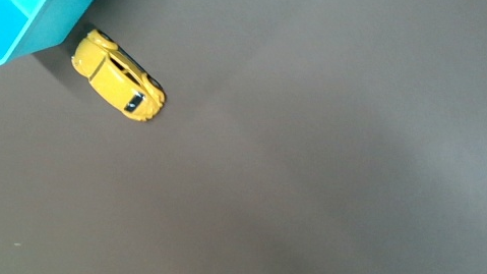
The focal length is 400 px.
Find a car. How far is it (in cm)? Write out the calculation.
Location: (117, 88)
Edges: (79, 41), (156, 114)
Size in pixels = √((156 − 79)² + (114 − 41)²) = 106 px
Physical size ≈ 10.7 cm
Depth = focal length × physical size ÷ size in pixels = 400 × 10.7 ÷ 106 = 40.4 cm
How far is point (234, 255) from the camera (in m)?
0.469
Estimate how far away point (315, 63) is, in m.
0.377
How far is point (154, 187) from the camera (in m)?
0.461
